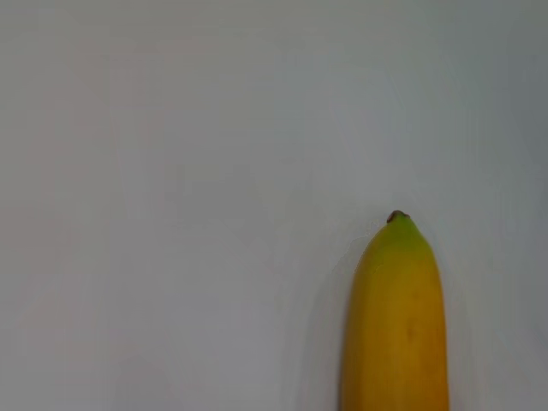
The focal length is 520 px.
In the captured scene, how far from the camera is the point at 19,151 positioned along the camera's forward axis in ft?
0.851

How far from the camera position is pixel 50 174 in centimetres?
25.2

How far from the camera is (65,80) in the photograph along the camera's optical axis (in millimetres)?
281

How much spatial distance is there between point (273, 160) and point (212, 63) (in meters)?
0.071

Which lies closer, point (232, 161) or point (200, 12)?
point (232, 161)

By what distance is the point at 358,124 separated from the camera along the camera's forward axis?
0.263 m

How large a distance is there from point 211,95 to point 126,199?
0.072 meters

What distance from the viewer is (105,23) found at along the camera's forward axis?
0.300 m

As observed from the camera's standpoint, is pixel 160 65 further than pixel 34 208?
Yes

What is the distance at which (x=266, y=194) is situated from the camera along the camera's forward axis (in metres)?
0.245

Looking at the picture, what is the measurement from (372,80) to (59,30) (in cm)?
17.8

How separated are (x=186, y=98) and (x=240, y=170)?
54 millimetres

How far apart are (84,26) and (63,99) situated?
2.10 inches

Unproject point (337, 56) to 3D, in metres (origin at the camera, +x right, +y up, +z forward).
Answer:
(0.038, 0.082, 0.285)

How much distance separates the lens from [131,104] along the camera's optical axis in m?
0.272

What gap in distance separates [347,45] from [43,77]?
16.5 cm

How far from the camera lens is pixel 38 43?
11.61 inches

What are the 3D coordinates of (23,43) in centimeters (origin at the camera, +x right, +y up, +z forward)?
(-13.7, 9.2, 29.5)

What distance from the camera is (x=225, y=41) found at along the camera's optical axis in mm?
291

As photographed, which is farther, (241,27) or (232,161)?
(241,27)

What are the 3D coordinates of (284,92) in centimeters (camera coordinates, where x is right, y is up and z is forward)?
(0.9, 6.1, 27.4)
